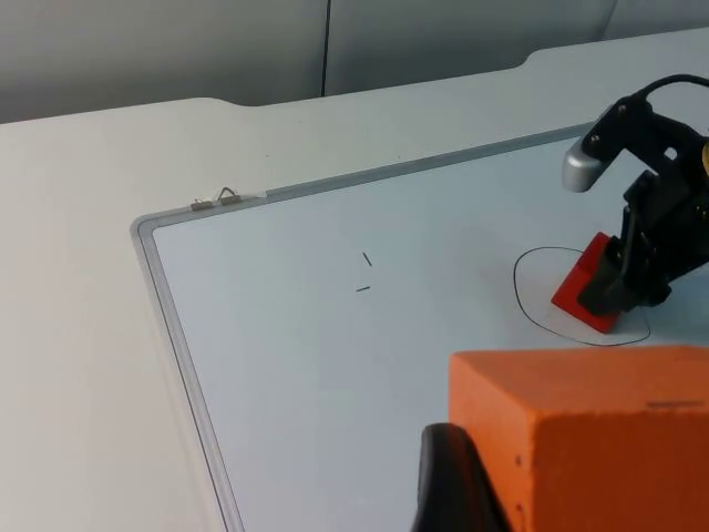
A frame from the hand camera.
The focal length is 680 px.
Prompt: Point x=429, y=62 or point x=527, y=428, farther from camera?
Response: Point x=429, y=62

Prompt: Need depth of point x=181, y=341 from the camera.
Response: 522 millimeters

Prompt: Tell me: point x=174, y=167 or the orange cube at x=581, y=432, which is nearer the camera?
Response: The orange cube at x=581, y=432

